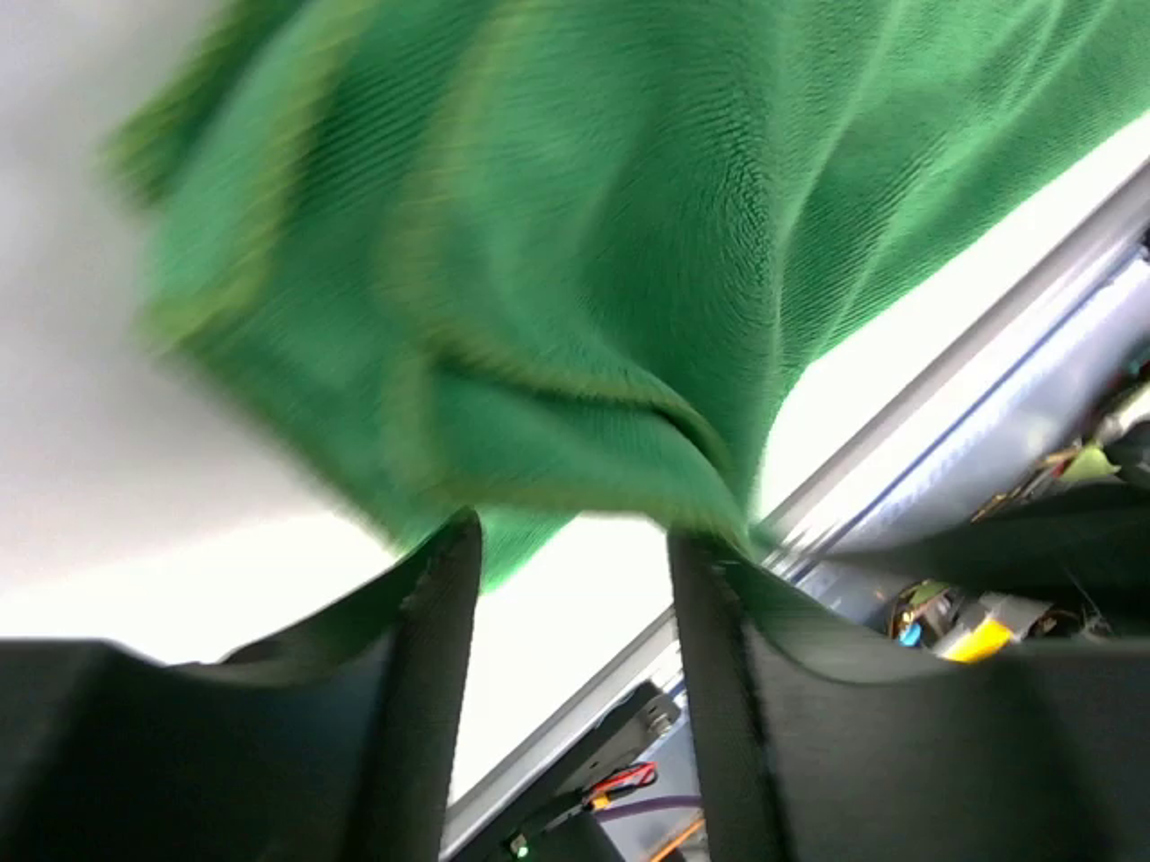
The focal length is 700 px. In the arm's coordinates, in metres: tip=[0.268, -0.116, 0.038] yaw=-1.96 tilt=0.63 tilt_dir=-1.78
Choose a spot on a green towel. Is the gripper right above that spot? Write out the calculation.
Green towel: at (593, 234)
Spot straight below the gripper: (497, 434)
Offset right in the picture: about 0.022 m
Offset up in the picture: about 0.049 m
Picture right, in the arm's axes = (cos(yaw), sin(yaw)) = (cos(-1.96), sin(-1.96)) = (-0.379, -0.925)
Picture up, in the arm's axes = (-sin(yaw), cos(yaw)) = (0.925, -0.379)
Move = offset right * picture right + offset up * picture up = 0.022 * (-0.379, -0.925) + 0.049 * (0.925, -0.379) = (0.037, -0.039) m
Goal = tip + move = (0.268, -0.116) + (0.037, -0.039) = (0.305, -0.155) m
Length of the move = sqrt(0.037^2 + (-0.039)^2) = 0.054 m
Lined up (within 0.02 m)? 0.054 >= 0.02, so no
